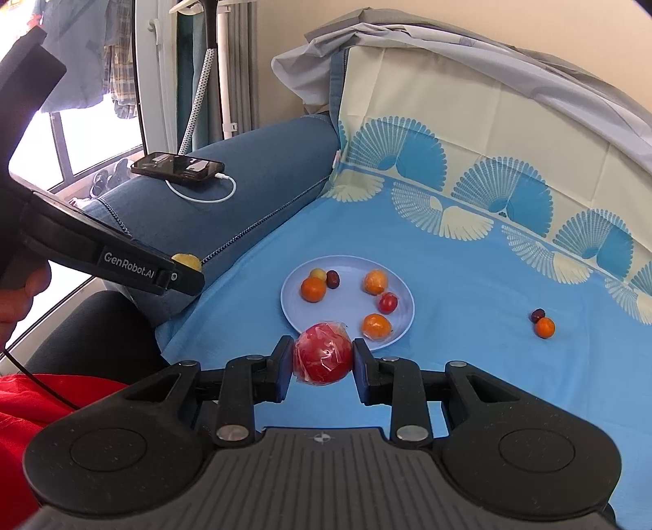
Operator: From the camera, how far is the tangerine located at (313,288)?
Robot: Its depth is about 45.7 centimeters.
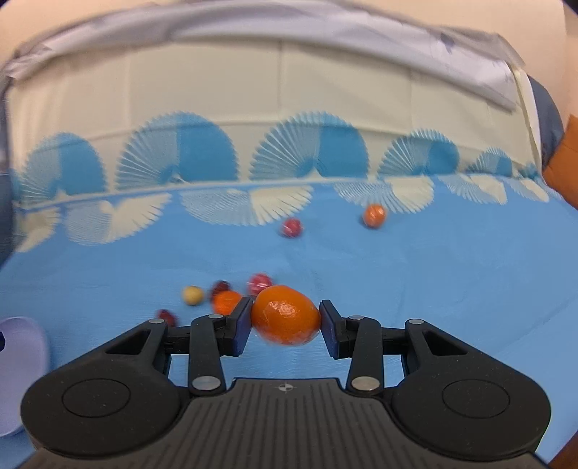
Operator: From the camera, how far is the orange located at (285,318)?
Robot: Its depth is about 12.4 centimeters.
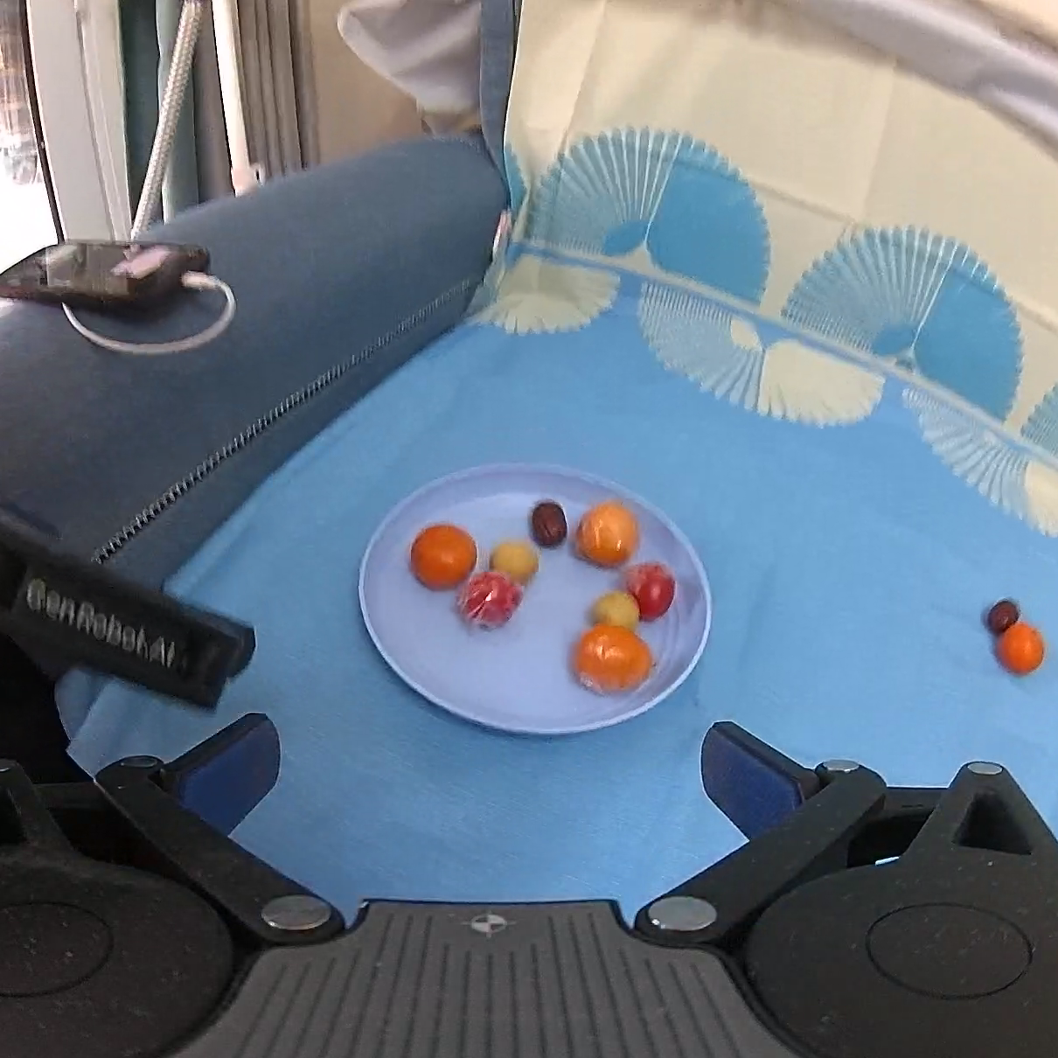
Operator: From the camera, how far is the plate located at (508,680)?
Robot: Its depth is about 34.6 centimeters.
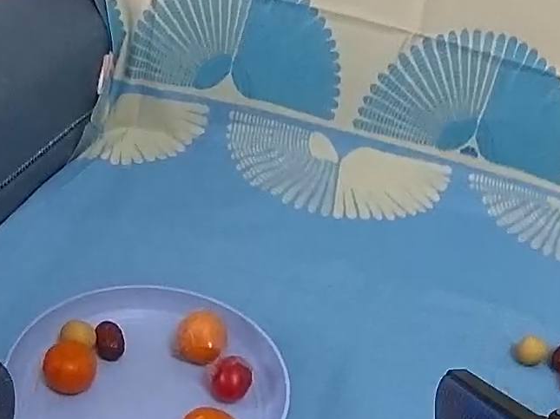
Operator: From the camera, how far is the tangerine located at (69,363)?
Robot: Its depth is about 43.6 centimeters.
